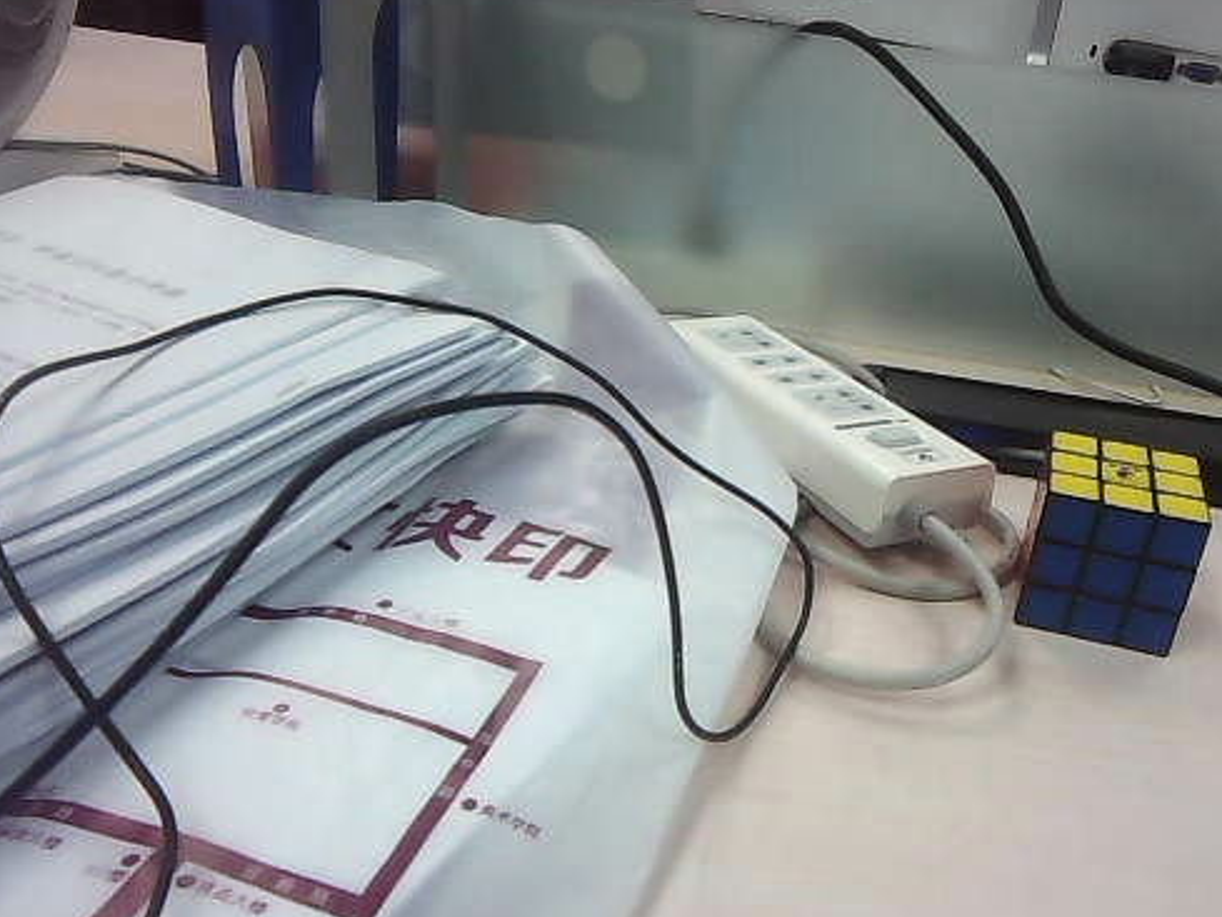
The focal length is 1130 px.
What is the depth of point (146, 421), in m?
0.316
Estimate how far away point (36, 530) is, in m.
0.277
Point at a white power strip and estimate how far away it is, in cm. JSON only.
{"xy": [860, 456], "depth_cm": 44.3}
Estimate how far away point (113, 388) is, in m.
0.328
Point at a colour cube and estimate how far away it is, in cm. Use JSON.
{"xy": [1120, 518], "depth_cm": 40.1}
